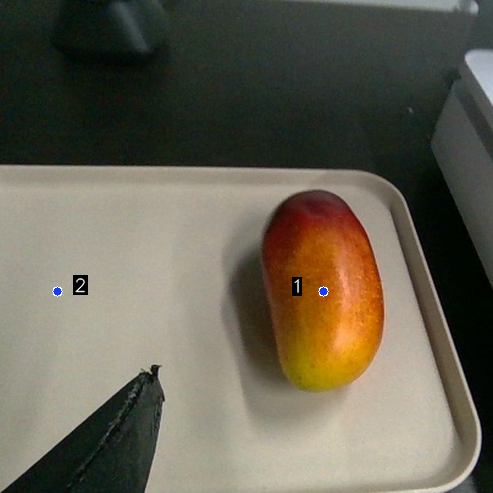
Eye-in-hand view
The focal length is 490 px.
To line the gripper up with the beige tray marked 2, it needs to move 0.153 metres left.
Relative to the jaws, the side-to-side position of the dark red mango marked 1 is 0.004 metres left.
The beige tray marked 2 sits 0.276 metres from the camera.
